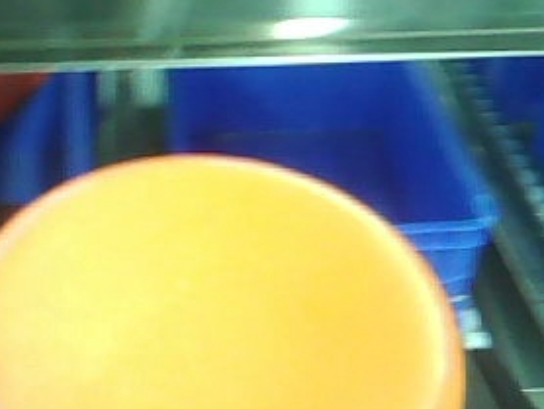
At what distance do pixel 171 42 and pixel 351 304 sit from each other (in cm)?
55.1

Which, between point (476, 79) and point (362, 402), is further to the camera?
point (476, 79)

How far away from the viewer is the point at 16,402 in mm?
80

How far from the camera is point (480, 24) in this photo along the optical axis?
64.8 centimetres

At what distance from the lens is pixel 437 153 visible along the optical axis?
1116 mm

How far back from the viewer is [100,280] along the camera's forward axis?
0.293 ft

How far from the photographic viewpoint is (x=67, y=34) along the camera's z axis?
60.0 cm

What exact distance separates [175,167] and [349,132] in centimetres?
125.0

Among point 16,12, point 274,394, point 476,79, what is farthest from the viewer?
point 476,79

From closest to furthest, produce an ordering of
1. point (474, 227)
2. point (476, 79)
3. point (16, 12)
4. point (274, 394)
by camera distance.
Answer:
1. point (274, 394)
2. point (16, 12)
3. point (474, 227)
4. point (476, 79)

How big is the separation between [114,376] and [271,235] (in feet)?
0.070

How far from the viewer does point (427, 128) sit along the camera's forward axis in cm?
111.4

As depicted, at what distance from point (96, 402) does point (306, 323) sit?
0.020m

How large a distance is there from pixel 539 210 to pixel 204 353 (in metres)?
1.346

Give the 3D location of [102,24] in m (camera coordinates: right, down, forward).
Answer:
(-0.109, -0.116, 0.603)

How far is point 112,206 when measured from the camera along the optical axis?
3.76 inches

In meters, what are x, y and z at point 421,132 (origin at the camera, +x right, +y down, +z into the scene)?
(0.173, -0.085, 1.138)

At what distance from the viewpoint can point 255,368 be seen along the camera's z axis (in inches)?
3.33

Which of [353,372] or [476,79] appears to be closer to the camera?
[353,372]

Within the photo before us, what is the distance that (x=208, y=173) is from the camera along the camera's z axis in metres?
0.099

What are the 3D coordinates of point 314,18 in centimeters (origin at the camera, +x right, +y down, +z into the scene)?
(2.8, -12.4, 63.5)
